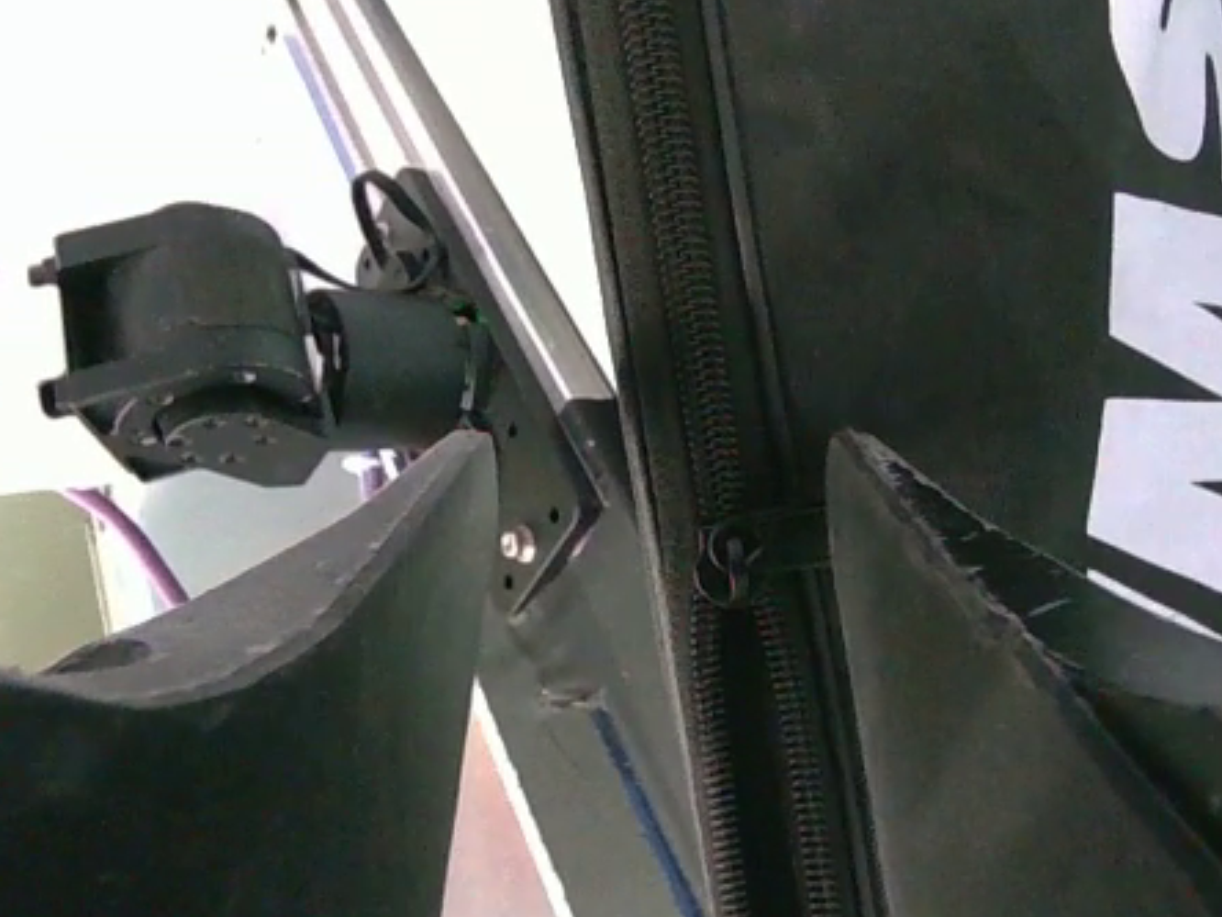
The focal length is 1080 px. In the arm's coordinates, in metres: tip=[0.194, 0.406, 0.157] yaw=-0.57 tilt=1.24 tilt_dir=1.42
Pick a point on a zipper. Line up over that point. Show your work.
Zipper: at (741, 615)
Spot straight below the gripper: (661, 453)
Gap right in the image ≈ 0.007 m
Gap up in the image ≈ -0.022 m
Image right, in the arm's axes = (cos(yaw), sin(yaw)) = (cos(-0.57), sin(-0.57)) = (0.842, -0.540)
Image up, in the arm's axes = (-sin(yaw), cos(yaw)) = (0.540, 0.842)
Move = gap right × image right + gap up × image up = 0.007 × (0.842, -0.540) + (-0.022) × (0.540, 0.842) = (-0.006, -0.022) m
New position = tip + move = (0.194, 0.406) + (-0.006, -0.022) = (0.188, 0.384) m
Distance to move = √((-0.006)² + (-0.022)²) = 0.023 m
Lined up before the move (within 0.02 m)? 0.023 ≥ 0.02, so no
